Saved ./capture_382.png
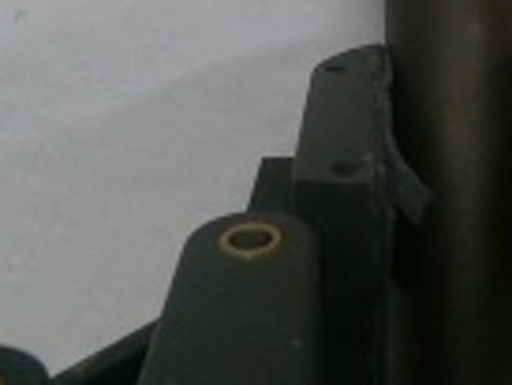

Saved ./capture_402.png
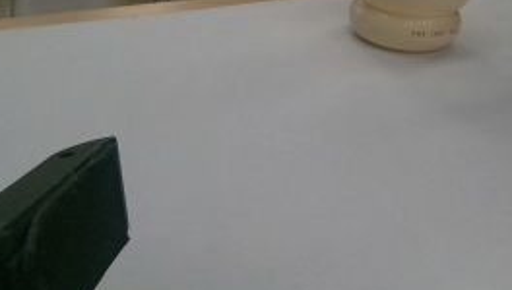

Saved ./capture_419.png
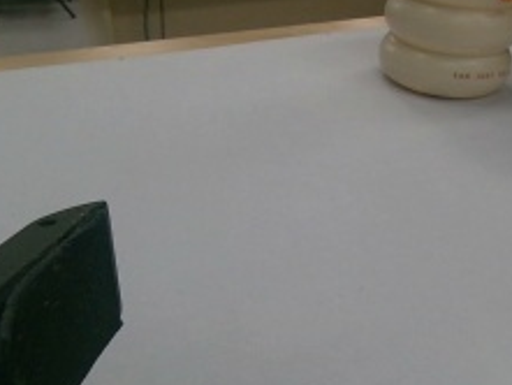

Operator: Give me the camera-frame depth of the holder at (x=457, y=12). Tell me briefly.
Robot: Approximately 33.1 centimetres.
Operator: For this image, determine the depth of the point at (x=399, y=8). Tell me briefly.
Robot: Its depth is about 35.5 centimetres.
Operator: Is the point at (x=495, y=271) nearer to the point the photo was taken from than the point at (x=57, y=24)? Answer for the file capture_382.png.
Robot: Yes
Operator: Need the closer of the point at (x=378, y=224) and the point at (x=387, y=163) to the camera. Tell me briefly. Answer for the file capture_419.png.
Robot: It's the point at (x=378, y=224).
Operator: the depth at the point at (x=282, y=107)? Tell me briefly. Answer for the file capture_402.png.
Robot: Looks like 28.3 centimetres.
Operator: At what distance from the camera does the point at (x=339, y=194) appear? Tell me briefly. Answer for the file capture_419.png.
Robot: 26.1 centimetres from the camera.
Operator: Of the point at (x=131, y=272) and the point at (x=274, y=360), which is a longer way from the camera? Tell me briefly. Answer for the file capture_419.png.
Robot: The point at (x=131, y=272) lies farther out.
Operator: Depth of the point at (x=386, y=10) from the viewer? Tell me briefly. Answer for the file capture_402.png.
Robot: It's 35.3 centimetres away.
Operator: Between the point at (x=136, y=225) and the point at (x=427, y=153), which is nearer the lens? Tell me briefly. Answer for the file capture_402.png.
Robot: Pretty sure it's the point at (x=136, y=225).
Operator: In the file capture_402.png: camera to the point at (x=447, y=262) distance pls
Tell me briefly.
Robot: Around 17.8 centimetres.
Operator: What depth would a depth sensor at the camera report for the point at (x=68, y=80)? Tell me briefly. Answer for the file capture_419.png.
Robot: Roughly 38.6 centimetres from the viewpoint.
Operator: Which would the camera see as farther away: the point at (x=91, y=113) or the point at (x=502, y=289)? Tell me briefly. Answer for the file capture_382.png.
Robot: Probably the point at (x=91, y=113).
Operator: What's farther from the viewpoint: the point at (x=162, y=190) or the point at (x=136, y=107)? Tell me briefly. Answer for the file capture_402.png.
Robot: That would be the point at (x=136, y=107).
